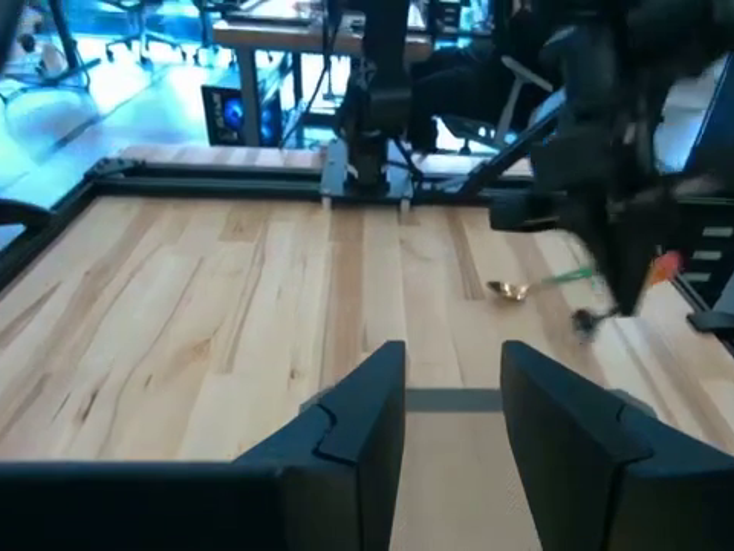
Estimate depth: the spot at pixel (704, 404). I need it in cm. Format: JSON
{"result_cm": 40.0}
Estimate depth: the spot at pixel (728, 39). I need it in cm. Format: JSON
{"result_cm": 25.8}
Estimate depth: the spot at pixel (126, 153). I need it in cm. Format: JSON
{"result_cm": 81.2}
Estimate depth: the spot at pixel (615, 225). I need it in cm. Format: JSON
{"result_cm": 30.3}
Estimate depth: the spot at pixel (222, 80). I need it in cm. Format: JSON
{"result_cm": 258.6}
